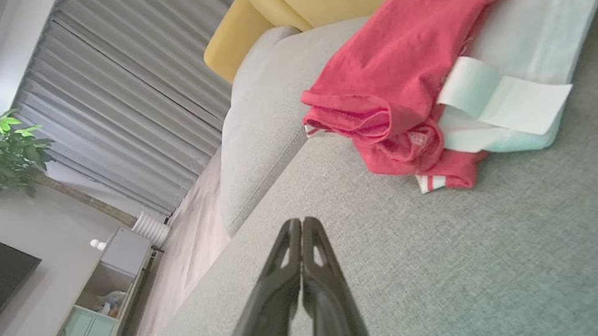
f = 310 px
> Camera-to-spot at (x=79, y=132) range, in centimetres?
349 cm
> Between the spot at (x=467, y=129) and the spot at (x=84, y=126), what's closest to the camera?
The spot at (x=467, y=129)
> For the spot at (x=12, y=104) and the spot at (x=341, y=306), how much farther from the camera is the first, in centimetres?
319 cm
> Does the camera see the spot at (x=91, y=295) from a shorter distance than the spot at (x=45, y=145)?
Yes
